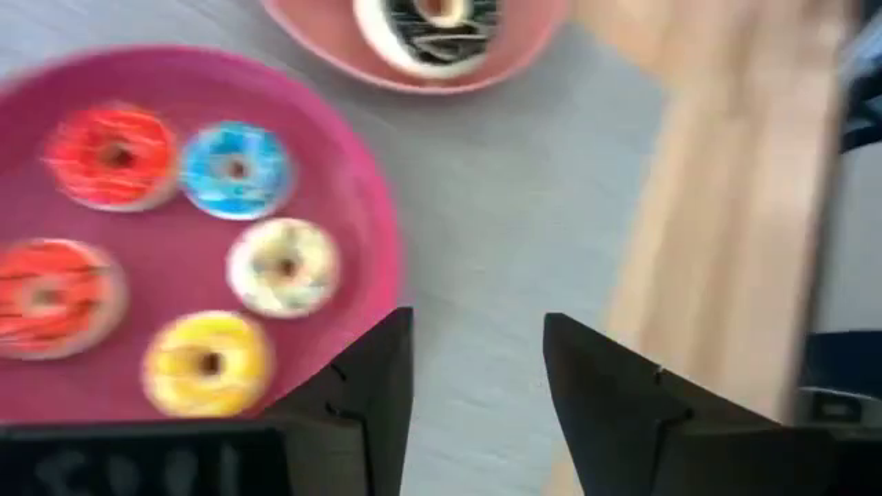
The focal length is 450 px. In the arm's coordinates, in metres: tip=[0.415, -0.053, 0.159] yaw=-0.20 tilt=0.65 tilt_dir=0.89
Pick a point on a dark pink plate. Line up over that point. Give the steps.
Dark pink plate: pixel (345, 179)
Where the gripper would land: (375, 343)
Gap right in the image ≈ -0.022 m
Gap up in the image ≈ 0.087 m
Image right, in the arm's axes = (cos(yaw), sin(yaw)) = (cos(-0.20), sin(-0.20)) = (0.980, -0.199)
Image up, in the arm's axes = (-sin(yaw), cos(yaw)) = (0.199, 0.980)
Move = gap right × image right + gap up × image up = -0.022 × (0.980, -0.199) + 0.087 × (0.199, 0.980) = (-0.004, 0.090) m
Target = tip + move = (0.415, -0.053) + (-0.004, 0.090) = (0.411, 0.037) m
Distance to move = √((-0.004)² + 0.090²) = 0.090 m
Already lined up (within 0.02 m)? 0.090 ≥ 0.02, so no
